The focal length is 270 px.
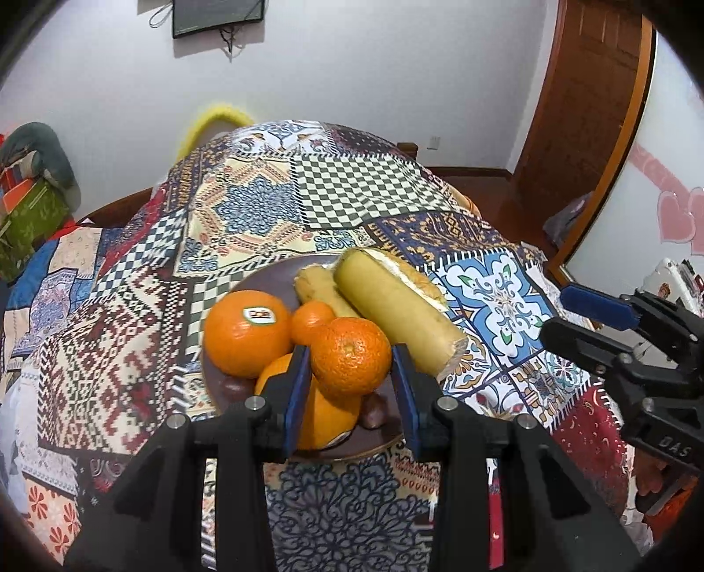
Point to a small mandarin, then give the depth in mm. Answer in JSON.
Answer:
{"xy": [312, 321], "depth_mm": 169}

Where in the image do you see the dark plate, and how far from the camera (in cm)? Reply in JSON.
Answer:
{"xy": [266, 284], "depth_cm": 23.9}

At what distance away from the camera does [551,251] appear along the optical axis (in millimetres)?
1346

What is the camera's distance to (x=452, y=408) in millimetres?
72

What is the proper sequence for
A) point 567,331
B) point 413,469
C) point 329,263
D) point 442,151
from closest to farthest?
point 567,331, point 413,469, point 329,263, point 442,151

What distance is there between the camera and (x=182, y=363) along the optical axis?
0.595 ft

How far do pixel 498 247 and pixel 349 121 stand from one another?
1.27 m

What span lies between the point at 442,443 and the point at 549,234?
6.063 ft

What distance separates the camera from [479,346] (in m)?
0.21

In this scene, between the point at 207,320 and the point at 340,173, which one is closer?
the point at 207,320

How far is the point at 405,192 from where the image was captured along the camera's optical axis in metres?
0.44

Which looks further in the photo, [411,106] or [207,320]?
[411,106]

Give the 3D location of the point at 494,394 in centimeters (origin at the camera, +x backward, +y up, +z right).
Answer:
(-18.3, -8.9, 11.4)

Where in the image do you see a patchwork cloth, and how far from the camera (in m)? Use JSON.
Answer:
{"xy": [361, 193], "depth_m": 0.423}

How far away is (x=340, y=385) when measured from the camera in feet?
0.34

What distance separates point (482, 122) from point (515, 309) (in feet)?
6.04

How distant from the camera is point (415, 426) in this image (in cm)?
7.0

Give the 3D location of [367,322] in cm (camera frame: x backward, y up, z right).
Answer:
(-12.1, -1.7, 0.6)

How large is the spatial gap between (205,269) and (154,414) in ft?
0.57

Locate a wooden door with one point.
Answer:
(589, 110)

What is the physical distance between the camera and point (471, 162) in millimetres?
1763
